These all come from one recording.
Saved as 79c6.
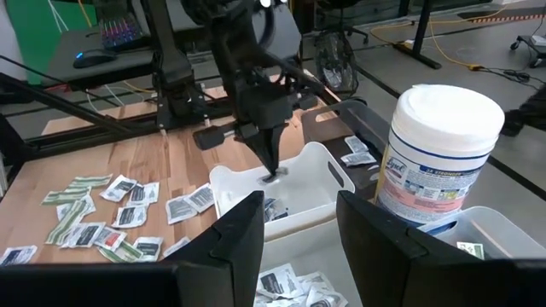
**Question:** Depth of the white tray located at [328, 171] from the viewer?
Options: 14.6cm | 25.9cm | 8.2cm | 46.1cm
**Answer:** 46.1cm

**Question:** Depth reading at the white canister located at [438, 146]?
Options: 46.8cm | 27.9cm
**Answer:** 27.9cm

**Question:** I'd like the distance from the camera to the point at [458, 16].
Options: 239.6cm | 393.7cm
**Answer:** 393.7cm

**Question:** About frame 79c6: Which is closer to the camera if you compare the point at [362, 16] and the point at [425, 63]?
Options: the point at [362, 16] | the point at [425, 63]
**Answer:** the point at [425, 63]

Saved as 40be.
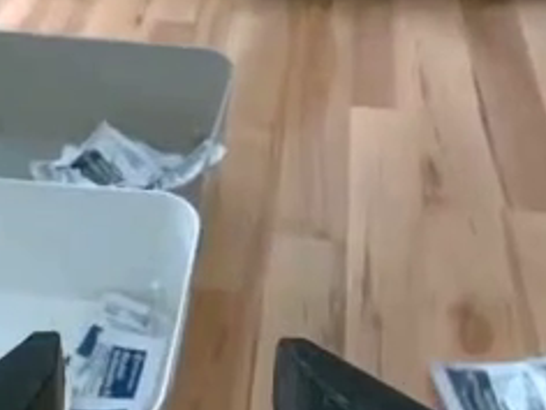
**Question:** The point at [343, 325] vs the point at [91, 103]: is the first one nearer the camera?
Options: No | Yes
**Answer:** Yes

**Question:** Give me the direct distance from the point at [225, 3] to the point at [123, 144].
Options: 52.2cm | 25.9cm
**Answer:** 25.9cm

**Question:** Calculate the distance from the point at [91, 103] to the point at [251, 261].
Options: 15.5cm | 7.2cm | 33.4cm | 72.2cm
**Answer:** 15.5cm

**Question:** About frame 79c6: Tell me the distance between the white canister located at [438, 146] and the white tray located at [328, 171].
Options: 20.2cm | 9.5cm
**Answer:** 20.2cm

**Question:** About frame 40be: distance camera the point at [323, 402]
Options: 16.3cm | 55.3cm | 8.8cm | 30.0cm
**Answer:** 8.8cm

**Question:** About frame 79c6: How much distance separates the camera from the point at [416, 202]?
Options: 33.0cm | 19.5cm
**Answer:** 33.0cm

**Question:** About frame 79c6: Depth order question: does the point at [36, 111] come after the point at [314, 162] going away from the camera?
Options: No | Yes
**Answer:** Yes

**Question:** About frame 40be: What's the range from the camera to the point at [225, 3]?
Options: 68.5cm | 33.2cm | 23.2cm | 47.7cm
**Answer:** 68.5cm

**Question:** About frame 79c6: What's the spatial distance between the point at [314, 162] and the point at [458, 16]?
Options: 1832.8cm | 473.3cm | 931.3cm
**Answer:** 473.3cm

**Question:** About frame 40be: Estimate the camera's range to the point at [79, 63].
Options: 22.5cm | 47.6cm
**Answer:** 47.6cm

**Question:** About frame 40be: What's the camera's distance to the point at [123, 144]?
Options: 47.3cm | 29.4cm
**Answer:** 47.3cm

